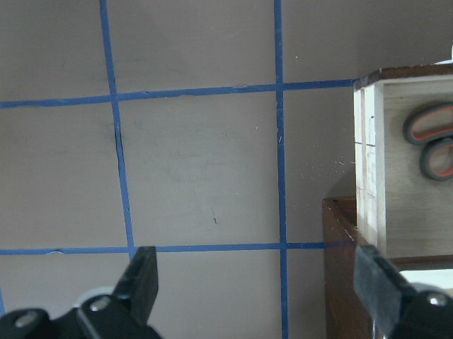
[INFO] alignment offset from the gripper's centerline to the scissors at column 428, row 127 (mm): right 187 / up 42
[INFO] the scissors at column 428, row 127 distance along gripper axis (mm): 199
